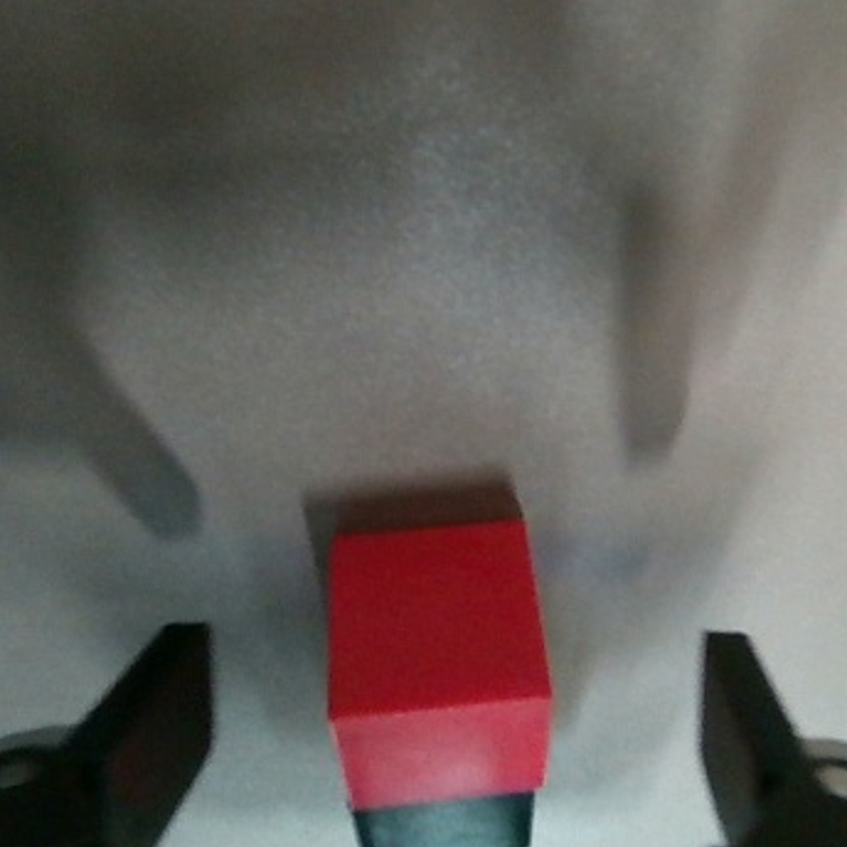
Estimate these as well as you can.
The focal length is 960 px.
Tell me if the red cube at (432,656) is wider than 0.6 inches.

yes

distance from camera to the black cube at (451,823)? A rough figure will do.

6 inches

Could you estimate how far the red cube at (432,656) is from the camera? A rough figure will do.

6 inches

